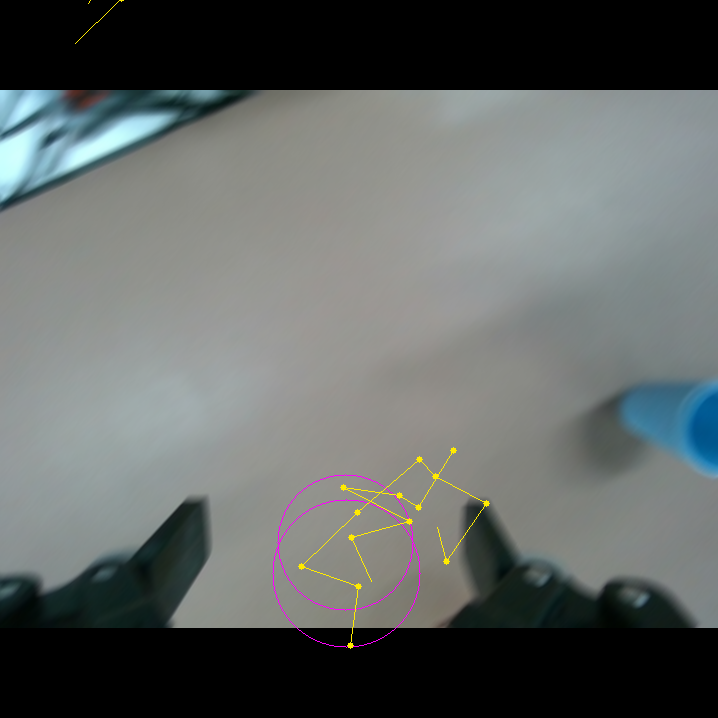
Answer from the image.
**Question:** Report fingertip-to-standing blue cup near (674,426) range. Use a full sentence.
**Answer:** The straight-line distance between the gripper tips and the standing blue cup near (674,426) is 13.8 in.

